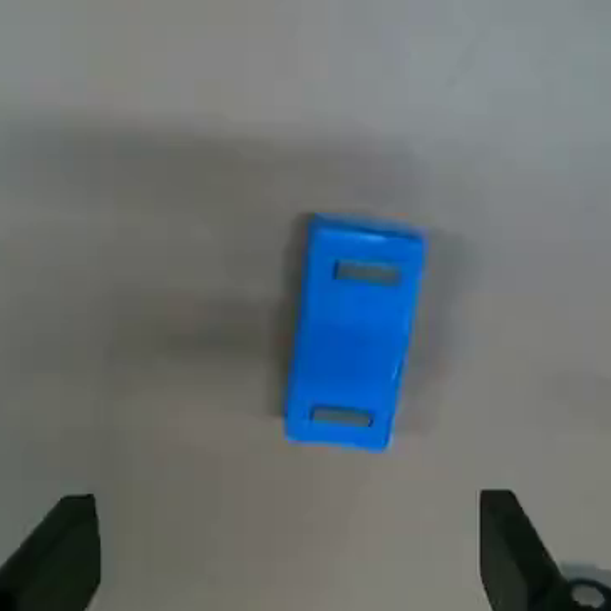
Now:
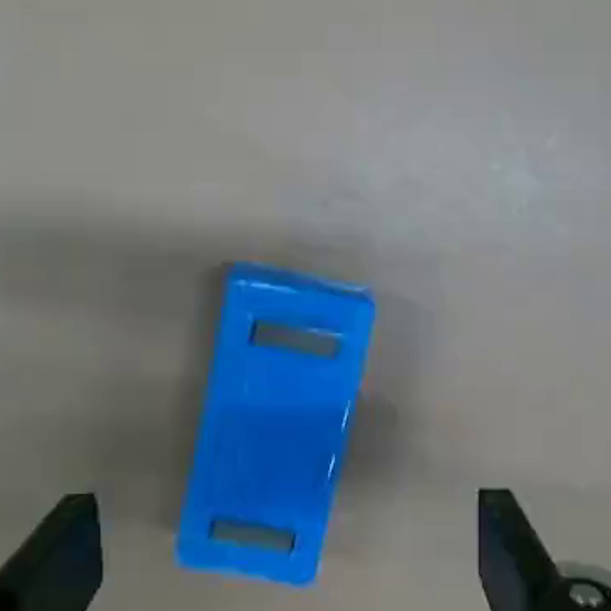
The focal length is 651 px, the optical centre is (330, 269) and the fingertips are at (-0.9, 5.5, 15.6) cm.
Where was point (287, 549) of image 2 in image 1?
[366, 426]
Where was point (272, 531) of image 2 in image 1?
[355, 413]
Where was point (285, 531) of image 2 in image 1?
[365, 413]
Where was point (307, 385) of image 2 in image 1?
[375, 309]
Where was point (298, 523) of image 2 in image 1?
[374, 407]
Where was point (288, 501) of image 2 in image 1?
[366, 392]
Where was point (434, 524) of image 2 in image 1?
[482, 404]
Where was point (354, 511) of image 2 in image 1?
[414, 397]
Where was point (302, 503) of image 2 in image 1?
[376, 393]
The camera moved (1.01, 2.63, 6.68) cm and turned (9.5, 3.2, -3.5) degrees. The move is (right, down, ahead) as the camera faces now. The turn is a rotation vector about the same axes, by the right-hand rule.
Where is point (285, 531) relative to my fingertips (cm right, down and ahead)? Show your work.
Match in image 1: (365, 413)
Lens distortion: small
Without the rotation = (365, 413) rotated by (-9.5, -3.2, 3.5) degrees = (317, 532)
Disparity in x = 317 - 285 = 32 px
Pixels from centre = 317 - 330 = -13 px
Depth = (focal length * move right - pixels from centre * move ahead) / disparity = (651 * 1.01 - (-13) * 6.68) / 32 = (657.51 - (-86.84)) / 32 = 744.35 / 32 = 23.3 cm
Right of the camera = (x - centre x) * depth / focal length = (285 - 330) * 23.3 / 651 = -1.6 cm
Down from the camera = (y - centre y) * depth / focal length = (531 - 269) * 23.3 / 651 = 9.4 cm
From the fingertips = (right, down, depth) - fingertips = (-1.6, 9.4, 23.3) - (-0.9, 5.5, 15.6) = (-0.7, 3.9, 7.7) cm
If I closed now, would that point be between the fingertips? no
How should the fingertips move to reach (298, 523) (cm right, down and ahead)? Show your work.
Match in image 1: (374, 407)
Lens distortion: small
Without the rotation = (374, 407) rotated by (-9.5, -3.2, 3.5) degrees = (327, 526)
Disparity in x = 327 - 298 = 29 px
Pixels from centre = 327 - 330 = -3 px
Depth = (focal length * move right - pixels from centre * move ahead) / disparity = (651 * 1.01 - (-3) * 6.68) / 29 = (657.51 - (-20.04)) / 29 = 677.55 / 29 = 23.4 cm
Right of the camera = (x - centre x) * depth / focal length = (298 - 330) * 23.4 / 651 = -1.2 cm
Down from the camera = (y - centre y) * depth / focal length = (523 - 269) * 23.4 / 651 = 9.1 cm
From the fingertips = (right, down, depth) - fingertips = (-1.2, 9.1, 23.4) - (-0.9, 5.5, 15.6) = (-0.3, 3.6, 7.8) cm
If I closed now, would that point be between the fingertips? no
